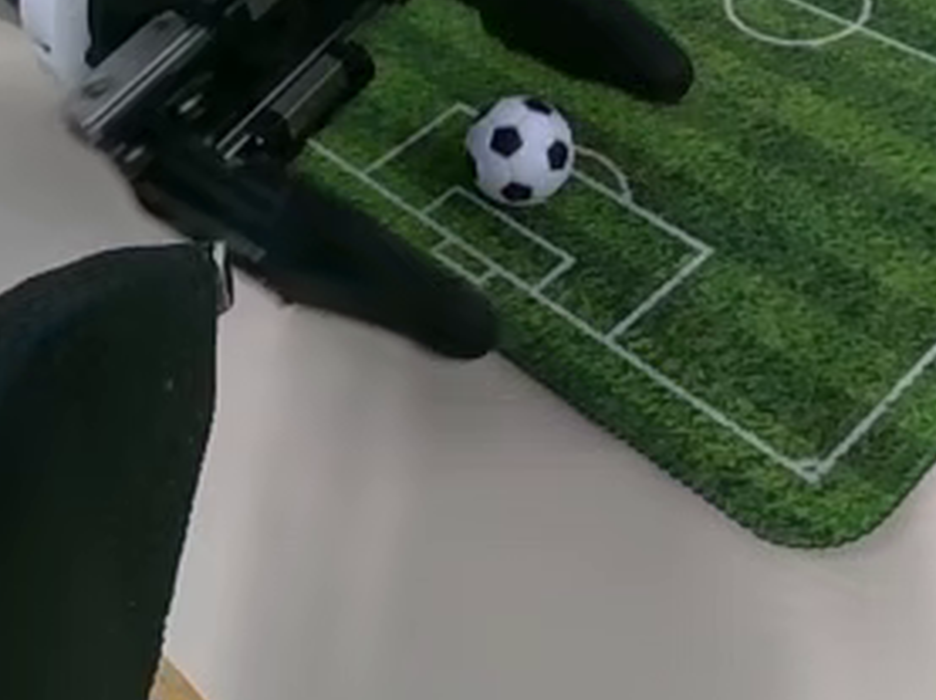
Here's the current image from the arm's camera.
Q1. What's the minimum gripper opening that fits around the soccer ball?
(A) 3.1cm
(B) 6.8cm
(C) 4.6cm
(D) 2.1cm
A1. D

Q2. From the camera, how far is the soccer ball?
(A) 8.0cm
(B) 15.0cm
(C) 28.0cm
(D) 4.3cm
A2. C

